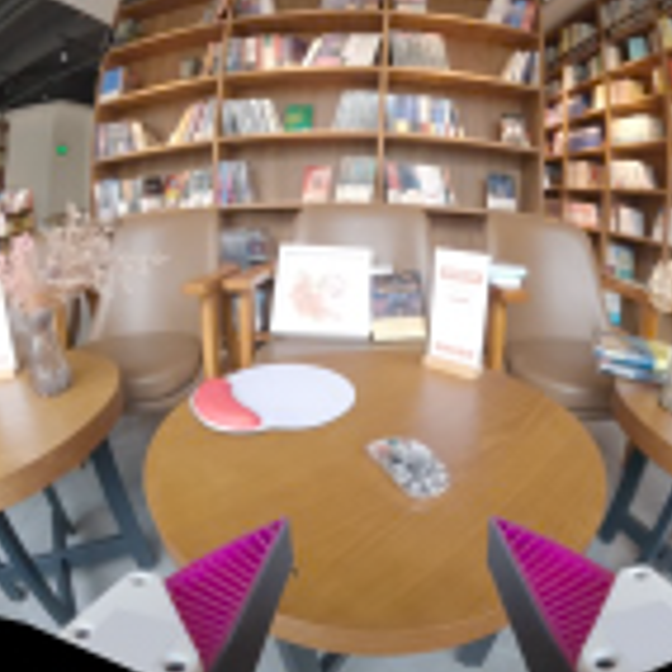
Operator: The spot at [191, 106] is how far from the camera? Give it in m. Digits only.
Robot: 2.00
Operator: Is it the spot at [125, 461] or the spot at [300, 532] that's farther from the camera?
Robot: spot at [125, 461]
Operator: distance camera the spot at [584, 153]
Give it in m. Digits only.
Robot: 3.09
